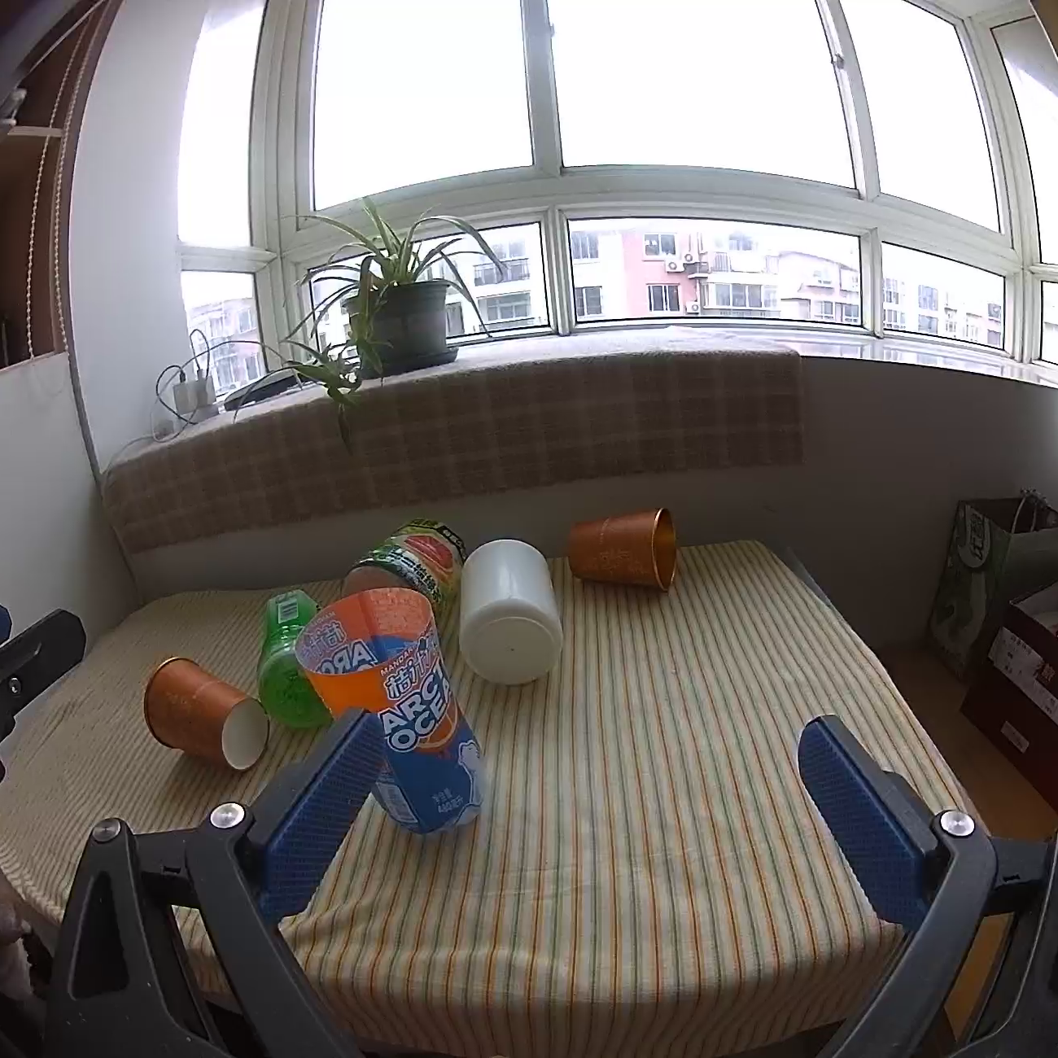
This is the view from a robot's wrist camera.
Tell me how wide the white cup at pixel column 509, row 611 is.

Maybe 6.8 cm.

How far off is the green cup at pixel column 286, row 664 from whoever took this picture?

Approximately 28.9 cm.

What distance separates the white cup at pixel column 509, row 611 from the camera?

The depth is 32.2 cm.

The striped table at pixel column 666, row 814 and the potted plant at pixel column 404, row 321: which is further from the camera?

The potted plant is further away.

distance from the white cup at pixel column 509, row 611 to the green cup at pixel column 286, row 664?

Somewhere around 15.9 cm.

